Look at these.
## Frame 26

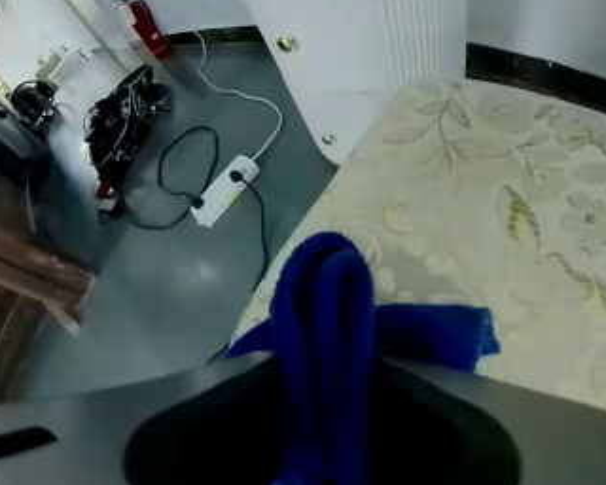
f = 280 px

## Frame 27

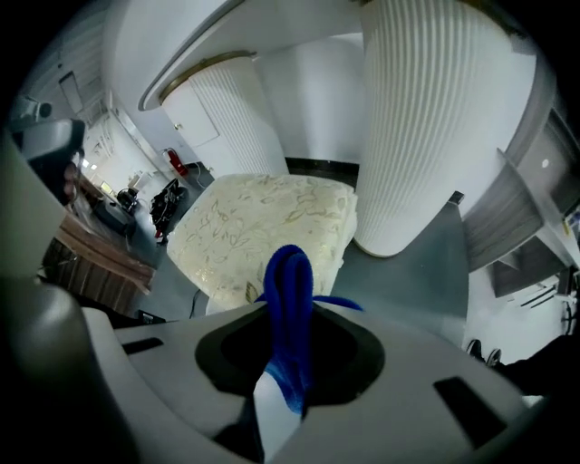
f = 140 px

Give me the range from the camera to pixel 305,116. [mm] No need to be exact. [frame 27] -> I'd estimate 616 mm.
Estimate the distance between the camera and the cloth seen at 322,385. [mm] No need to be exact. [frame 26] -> The cloth seen at 322,385 sits about 95 mm away.
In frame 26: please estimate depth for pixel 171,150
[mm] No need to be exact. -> Estimated at 1023 mm.
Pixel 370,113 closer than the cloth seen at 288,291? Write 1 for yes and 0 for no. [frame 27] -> 0
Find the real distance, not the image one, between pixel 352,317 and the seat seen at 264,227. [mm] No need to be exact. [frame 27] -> My estimate is 155 mm.
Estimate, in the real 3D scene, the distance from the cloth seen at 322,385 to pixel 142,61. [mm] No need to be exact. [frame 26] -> Estimated: 2484 mm.
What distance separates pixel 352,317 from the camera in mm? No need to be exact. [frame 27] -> Somewhere near 72 mm.
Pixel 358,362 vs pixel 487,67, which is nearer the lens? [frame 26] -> Pixel 358,362.
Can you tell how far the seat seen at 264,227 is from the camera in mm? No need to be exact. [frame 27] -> About 193 mm from the camera.
